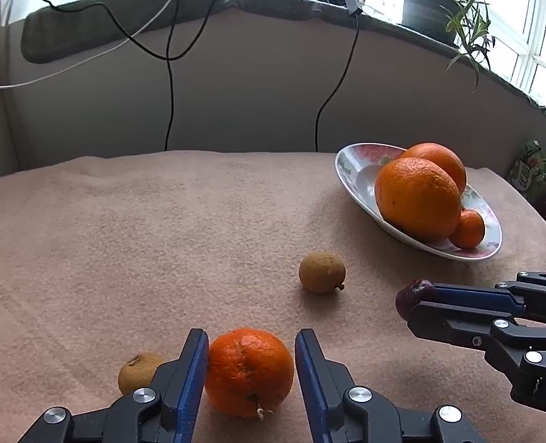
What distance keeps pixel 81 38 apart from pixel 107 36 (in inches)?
1.57

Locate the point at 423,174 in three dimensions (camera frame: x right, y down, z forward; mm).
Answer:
(105, -35, 194)

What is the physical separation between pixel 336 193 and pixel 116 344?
0.227 meters

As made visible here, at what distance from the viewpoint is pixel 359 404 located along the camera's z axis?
0.069 metres

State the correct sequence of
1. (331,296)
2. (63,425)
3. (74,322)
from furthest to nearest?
(331,296), (74,322), (63,425)

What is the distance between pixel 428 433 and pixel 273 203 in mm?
215

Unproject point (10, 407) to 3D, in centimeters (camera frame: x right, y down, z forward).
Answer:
(-13.6, 9.2, 9.0)

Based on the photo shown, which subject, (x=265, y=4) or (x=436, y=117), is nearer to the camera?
(x=265, y=4)

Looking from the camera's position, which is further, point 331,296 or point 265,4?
point 265,4

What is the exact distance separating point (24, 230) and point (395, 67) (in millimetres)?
566

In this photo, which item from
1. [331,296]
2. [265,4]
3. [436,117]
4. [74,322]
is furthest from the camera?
[436,117]

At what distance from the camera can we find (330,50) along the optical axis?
413 millimetres

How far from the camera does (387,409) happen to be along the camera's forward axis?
0.218ft

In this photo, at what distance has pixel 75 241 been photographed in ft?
0.626

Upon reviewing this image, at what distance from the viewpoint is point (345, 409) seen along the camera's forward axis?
0.233 ft

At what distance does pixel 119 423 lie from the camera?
0.057 m

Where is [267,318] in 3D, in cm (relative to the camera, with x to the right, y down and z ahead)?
(-0.3, 5.6, 17.0)

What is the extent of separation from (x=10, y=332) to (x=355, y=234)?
26.3cm

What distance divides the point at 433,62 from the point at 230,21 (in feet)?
1.227

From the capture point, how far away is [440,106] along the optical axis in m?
0.525

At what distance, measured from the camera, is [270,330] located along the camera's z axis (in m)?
0.164

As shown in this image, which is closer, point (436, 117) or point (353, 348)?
point (353, 348)

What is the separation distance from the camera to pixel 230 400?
0.346ft
